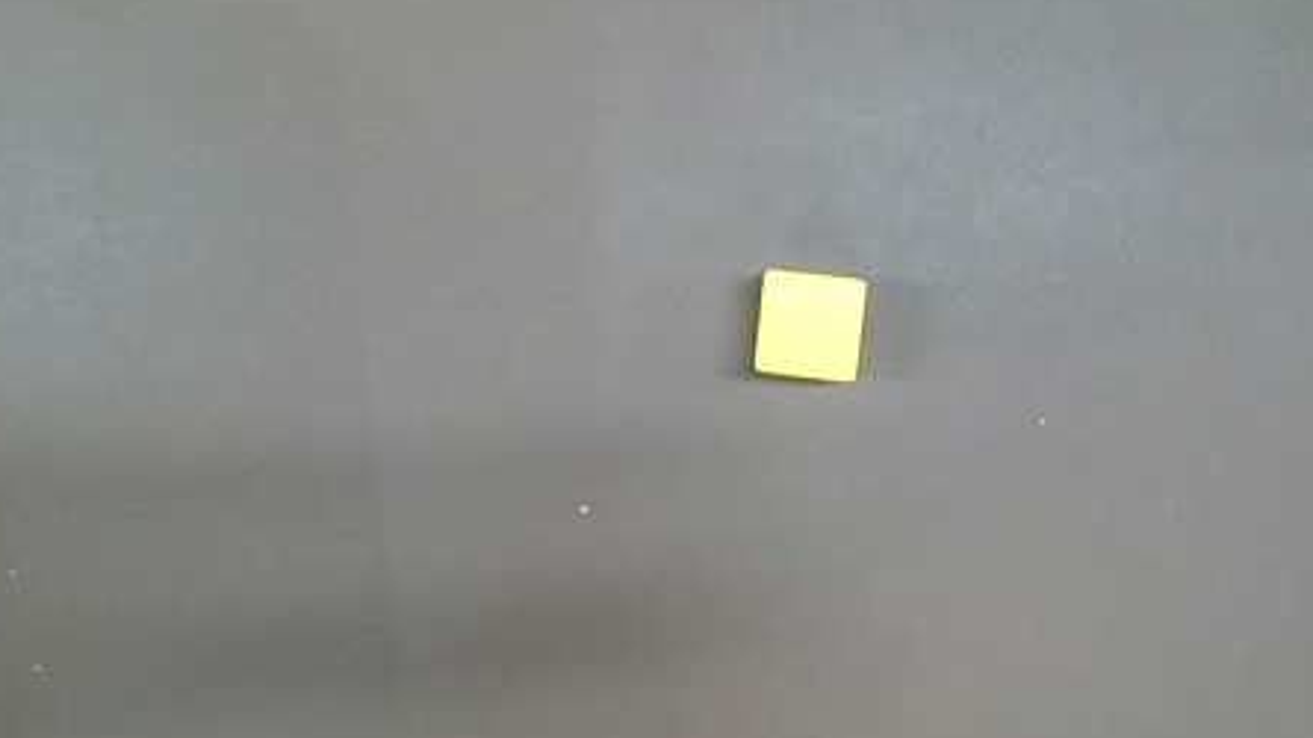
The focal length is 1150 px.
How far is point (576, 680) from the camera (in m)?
0.620
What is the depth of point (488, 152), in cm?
57.9
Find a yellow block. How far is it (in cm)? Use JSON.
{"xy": [809, 332], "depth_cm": 55.5}
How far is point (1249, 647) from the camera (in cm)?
61.6
